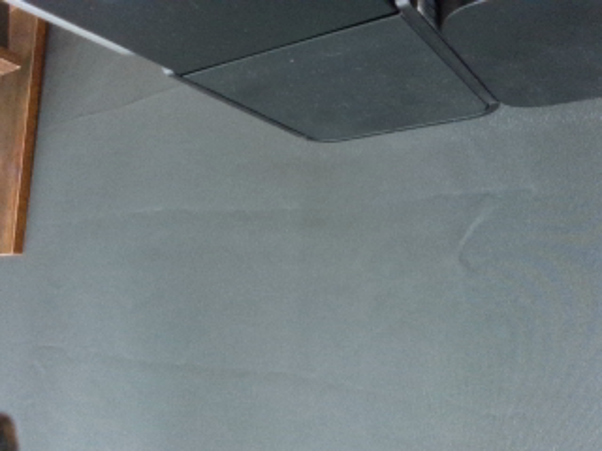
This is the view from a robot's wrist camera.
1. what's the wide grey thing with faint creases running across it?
It looks like a flat surface with a wrinkled grey covering, maybe a mat or cloth.
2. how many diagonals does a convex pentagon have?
five
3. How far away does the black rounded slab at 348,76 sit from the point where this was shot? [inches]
~10.3in
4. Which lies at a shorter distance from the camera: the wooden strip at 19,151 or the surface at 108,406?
the surface at 108,406
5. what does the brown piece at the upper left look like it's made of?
It looks like it's made of wood.
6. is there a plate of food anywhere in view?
No, there's no plate of food in view.
